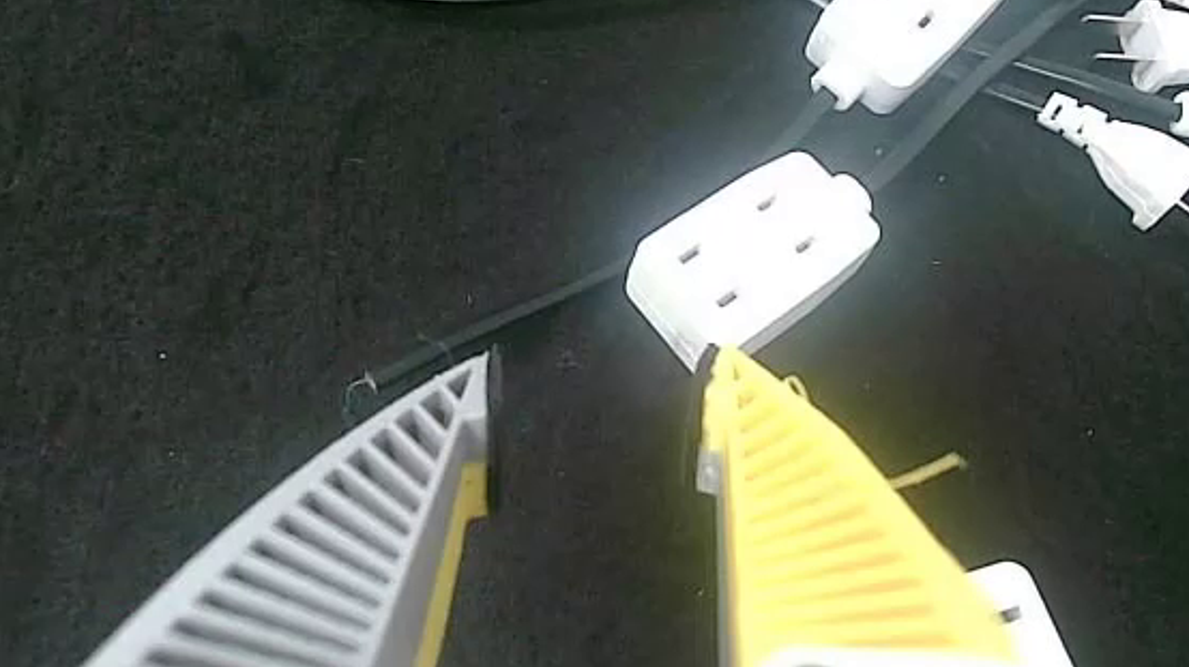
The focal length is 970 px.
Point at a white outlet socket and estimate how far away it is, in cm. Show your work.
Pixel: (756, 252)
Endpoints: (651, 326), (862, 186)
Span in pixels = √((862 - 651)² + (326 - 186)²) = 253 px
Actual span ≈ 5.6 cm
Depth = focal length · actual span / span in pixels = 970 · 5.6 / 253 = 21.5 cm
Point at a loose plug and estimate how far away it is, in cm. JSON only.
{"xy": [1132, 159], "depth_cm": 23.5}
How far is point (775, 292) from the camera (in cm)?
19.6
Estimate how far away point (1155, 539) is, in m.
0.197
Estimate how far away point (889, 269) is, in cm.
22.2
